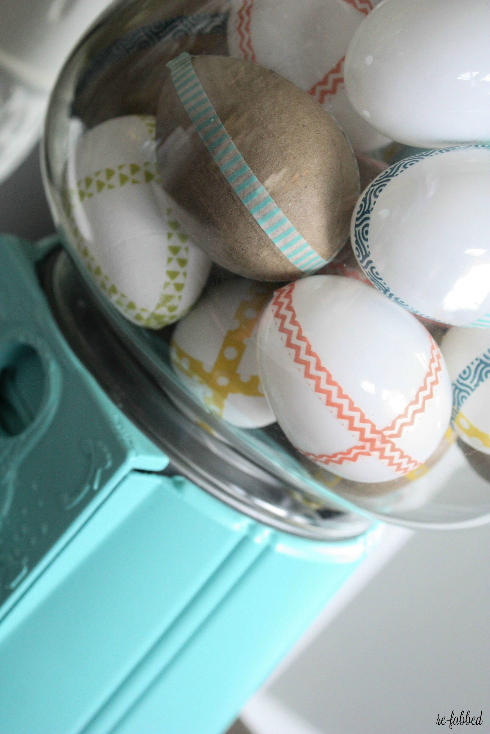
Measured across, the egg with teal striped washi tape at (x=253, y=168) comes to 1.5 in.
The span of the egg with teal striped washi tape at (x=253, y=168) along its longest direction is 2.1 in.
